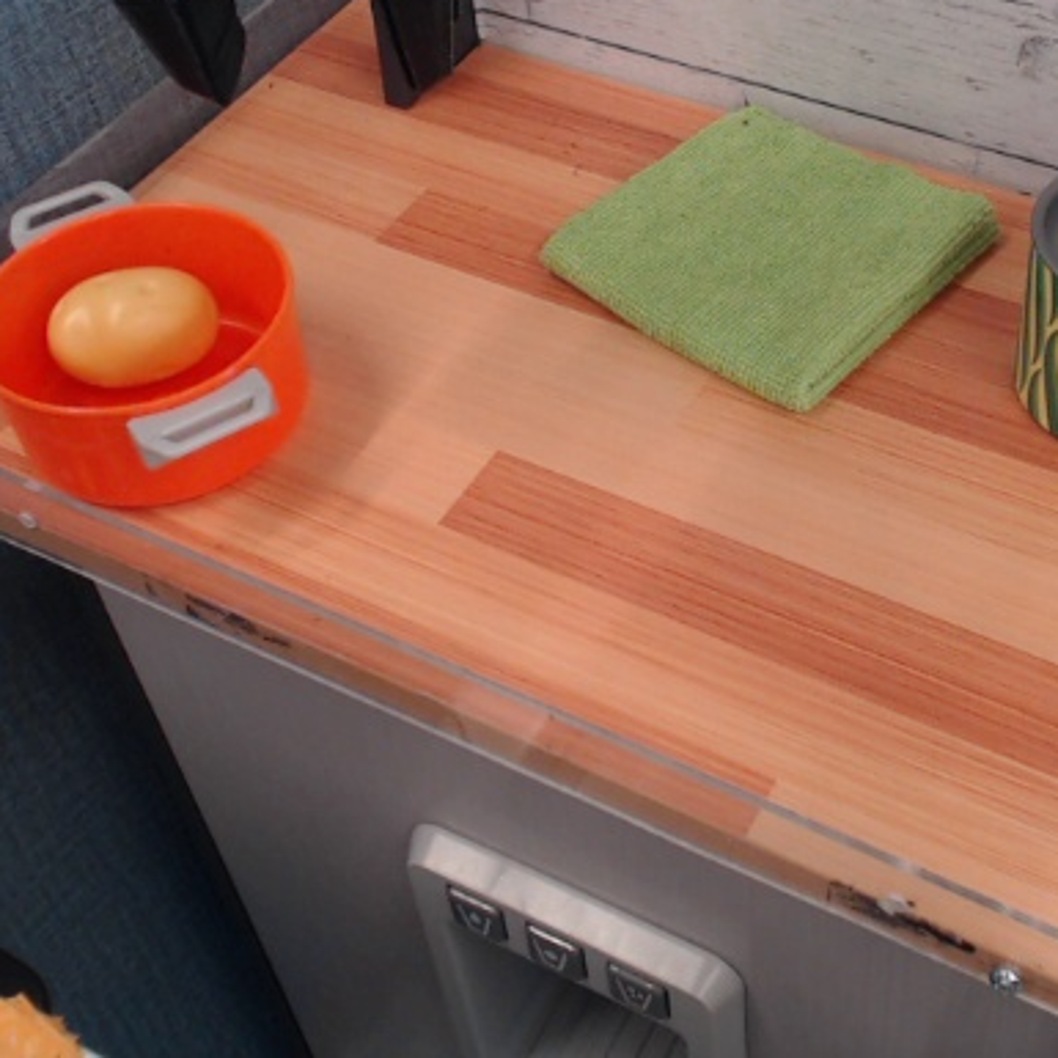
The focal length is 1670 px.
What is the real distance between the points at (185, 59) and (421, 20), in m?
0.060
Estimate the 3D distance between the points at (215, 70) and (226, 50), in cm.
1.0
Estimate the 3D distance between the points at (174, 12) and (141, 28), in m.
0.011
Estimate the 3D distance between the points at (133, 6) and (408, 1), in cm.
6.4
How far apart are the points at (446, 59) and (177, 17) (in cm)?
6.3
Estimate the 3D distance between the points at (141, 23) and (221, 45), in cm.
2.6
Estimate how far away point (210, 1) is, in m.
0.411
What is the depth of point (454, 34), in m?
0.397
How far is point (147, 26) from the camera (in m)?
0.393
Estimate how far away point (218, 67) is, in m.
0.414
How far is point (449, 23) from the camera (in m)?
0.393
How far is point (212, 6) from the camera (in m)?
0.412
